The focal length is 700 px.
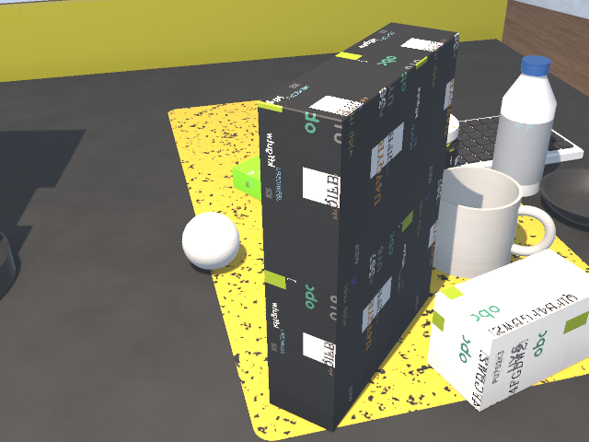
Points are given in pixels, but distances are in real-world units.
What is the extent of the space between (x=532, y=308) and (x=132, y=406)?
0.315 metres

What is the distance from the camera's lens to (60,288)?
0.671 m

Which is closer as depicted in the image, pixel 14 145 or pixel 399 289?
pixel 399 289

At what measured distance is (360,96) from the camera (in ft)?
1.364

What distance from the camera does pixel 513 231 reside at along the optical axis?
2.205 ft

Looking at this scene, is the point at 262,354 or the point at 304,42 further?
the point at 304,42

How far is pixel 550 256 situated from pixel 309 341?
231mm

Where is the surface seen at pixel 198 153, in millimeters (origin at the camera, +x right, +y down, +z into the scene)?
(-126, -89, 917)

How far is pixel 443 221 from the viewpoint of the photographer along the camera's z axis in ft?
2.175

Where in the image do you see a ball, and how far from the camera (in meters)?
[211,240], 0.660 meters

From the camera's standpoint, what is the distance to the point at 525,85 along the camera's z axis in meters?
0.757

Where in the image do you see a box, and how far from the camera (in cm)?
[511, 328], 50.4 cm

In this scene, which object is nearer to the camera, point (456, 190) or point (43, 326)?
point (43, 326)

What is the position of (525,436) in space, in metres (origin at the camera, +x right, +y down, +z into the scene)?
(0.170, 0.159, 0.514)

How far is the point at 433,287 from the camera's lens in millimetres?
667

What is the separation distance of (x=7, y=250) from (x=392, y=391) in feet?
1.275

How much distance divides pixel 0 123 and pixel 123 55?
0.843ft

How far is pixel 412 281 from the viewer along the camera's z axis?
0.592 metres

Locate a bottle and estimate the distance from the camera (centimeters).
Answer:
(525, 125), 76.6 centimeters

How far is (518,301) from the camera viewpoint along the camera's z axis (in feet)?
1.739
